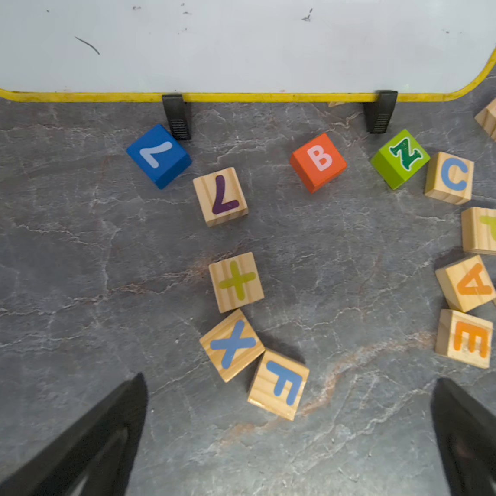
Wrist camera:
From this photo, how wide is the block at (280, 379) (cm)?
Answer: 3.0 cm
